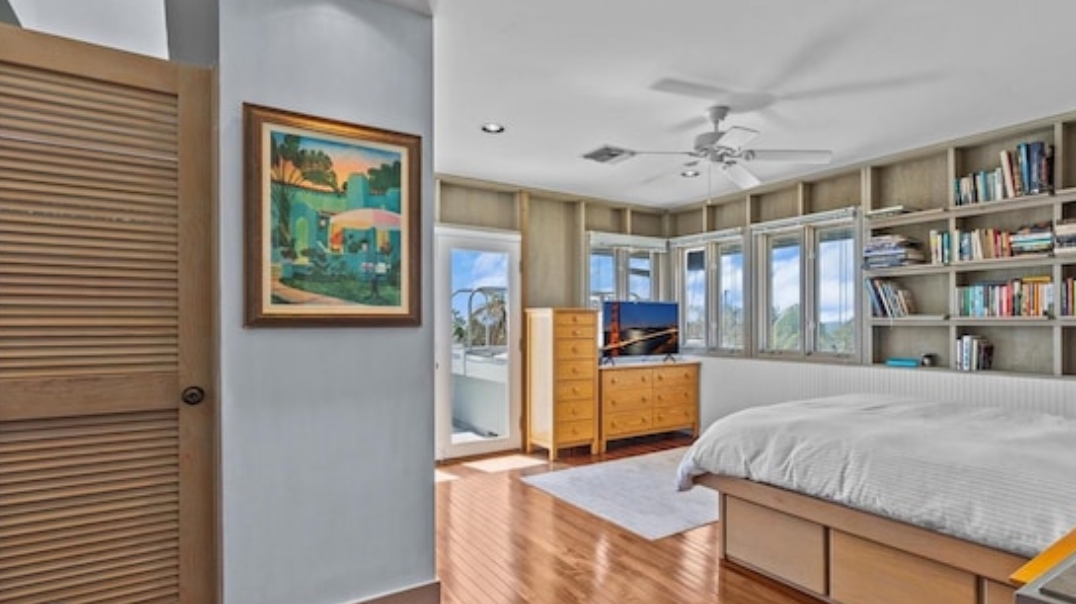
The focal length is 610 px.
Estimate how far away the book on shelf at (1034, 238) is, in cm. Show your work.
Edges: (1009, 240), (1054, 240)
True size ≈ 29.4 cm
Size in the image = 1054 - 1009 = 45 px
Depth = focal length * true size / size in the image = 610 * 29.4 / 45 = 398.5 cm
